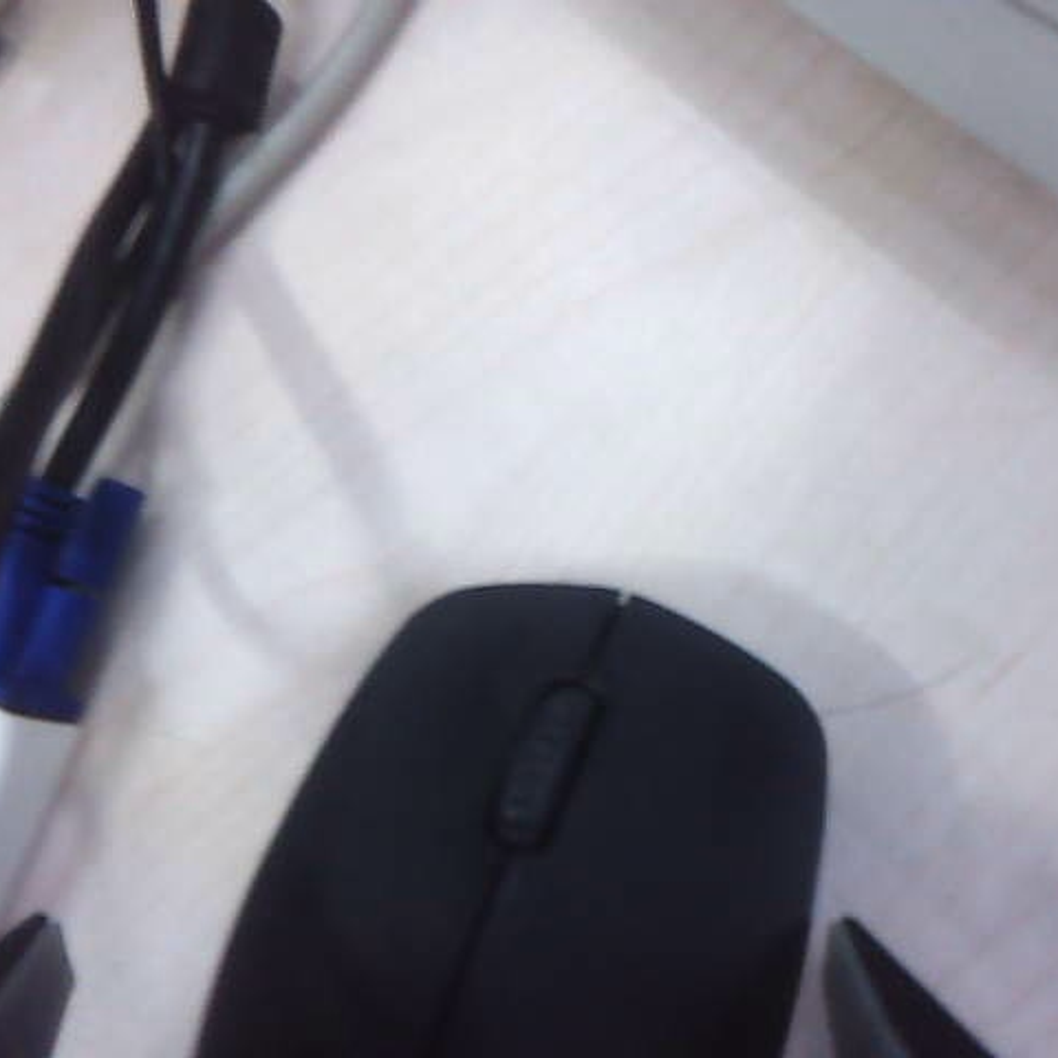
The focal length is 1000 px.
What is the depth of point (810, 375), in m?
0.142
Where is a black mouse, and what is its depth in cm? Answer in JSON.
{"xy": [545, 849], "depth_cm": 10.4}
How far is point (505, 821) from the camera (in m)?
0.106
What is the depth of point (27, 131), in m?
0.199
